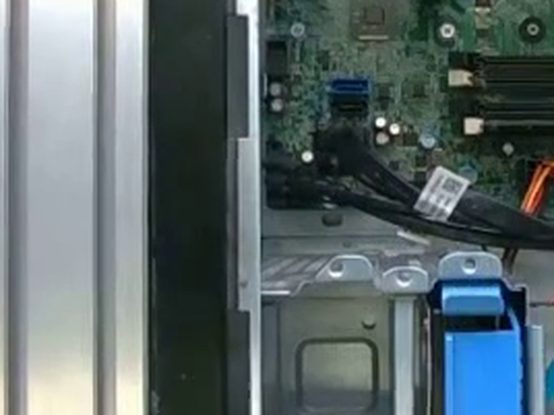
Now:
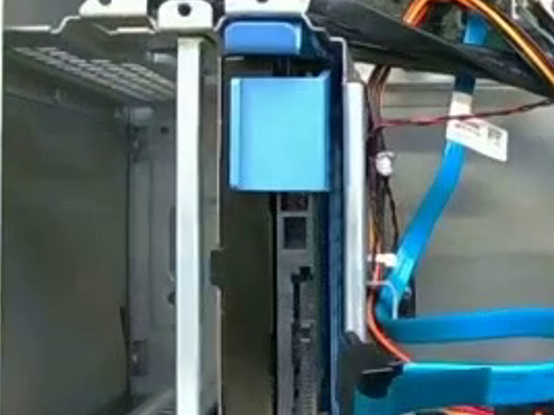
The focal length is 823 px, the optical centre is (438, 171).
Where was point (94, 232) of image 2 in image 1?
hidden
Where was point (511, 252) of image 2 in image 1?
out of view
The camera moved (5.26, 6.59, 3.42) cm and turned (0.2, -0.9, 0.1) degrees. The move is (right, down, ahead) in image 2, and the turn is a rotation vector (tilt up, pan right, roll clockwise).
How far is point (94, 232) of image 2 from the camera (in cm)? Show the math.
In image 1: hidden, so can't triangulate
Depth ≈ 29.6 cm
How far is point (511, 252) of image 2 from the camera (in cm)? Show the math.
In image 1: out of view, so can't triangulate
Depth ≈ 34.9 cm
